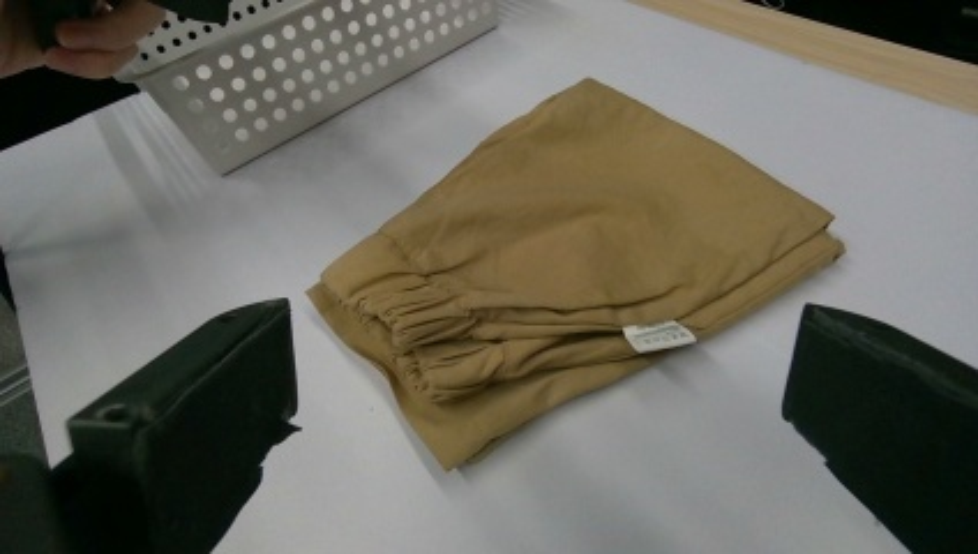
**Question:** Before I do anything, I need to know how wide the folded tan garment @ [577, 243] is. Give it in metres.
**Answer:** 0.219 m

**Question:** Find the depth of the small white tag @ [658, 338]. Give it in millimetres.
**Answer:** 210 mm

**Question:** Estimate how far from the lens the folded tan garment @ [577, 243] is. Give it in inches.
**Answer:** 9.8 in

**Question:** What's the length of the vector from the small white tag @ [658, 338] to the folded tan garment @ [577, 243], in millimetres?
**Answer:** 63 mm

